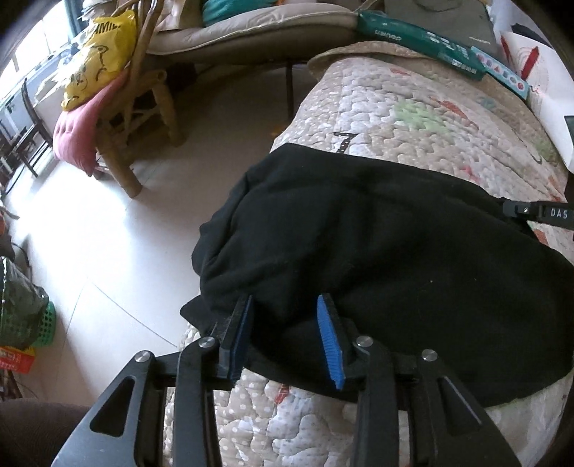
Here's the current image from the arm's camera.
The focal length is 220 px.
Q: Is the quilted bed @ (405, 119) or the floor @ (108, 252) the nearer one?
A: the quilted bed
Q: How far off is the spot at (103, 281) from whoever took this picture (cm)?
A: approx. 46.1 cm
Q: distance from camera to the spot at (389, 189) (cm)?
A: approx. 13.5 cm
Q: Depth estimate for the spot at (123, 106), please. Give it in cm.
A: approx. 39.5 cm
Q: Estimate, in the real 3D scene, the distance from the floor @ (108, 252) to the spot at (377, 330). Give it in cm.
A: approx. 70.2 cm
